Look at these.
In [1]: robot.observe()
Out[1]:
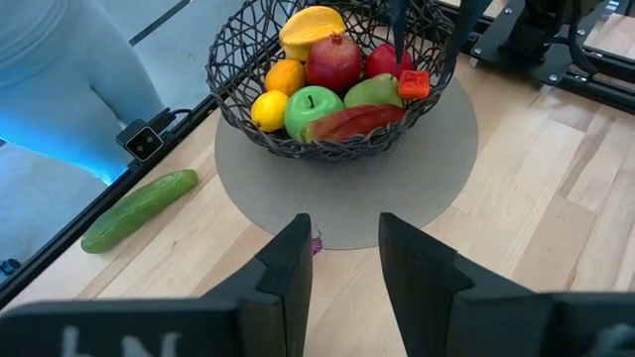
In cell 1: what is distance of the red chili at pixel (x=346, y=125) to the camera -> 13.9 in
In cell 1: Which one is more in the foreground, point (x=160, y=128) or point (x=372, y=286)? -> point (x=372, y=286)
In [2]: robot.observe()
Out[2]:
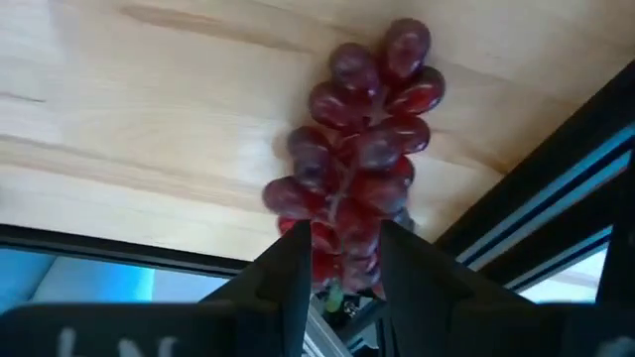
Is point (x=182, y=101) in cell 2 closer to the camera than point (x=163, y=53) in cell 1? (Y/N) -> Y
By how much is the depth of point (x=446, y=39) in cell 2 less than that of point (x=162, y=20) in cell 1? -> 75.5 in
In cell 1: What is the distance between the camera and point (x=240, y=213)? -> 16.6 in
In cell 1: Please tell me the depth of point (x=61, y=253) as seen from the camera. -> 17.3 in
